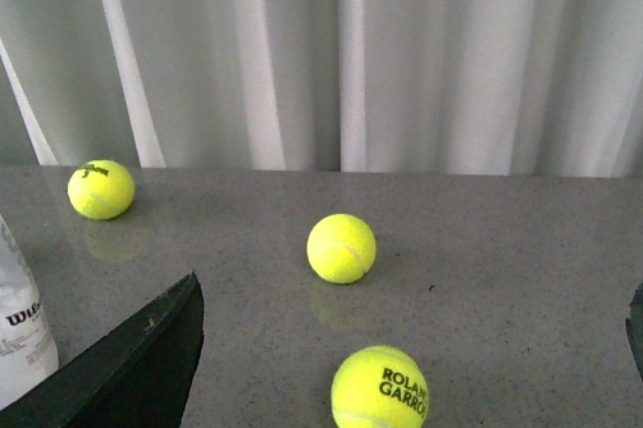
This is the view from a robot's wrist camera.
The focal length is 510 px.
Aligning with the can near x=4, y=341. Lateral correction? Vertical correction in cm?
In the wrist camera view, aligning the jaws with the can near x=4, y=341 takes a move of 25.1 centimeters to the left and 19.5 centimeters down.

How far are the tips of the gripper jaws from the ball near x=381, y=388 in cm?
The gap between the jaw tips and the ball near x=381, y=388 is about 26.2 centimeters.

Please estimate how far the can near x=4, y=341 lies ahead of the gripper tips along its pointing axis. Measure in cm.
The axial distance from the jaws to the can near x=4, y=341 is 16.1 centimeters.

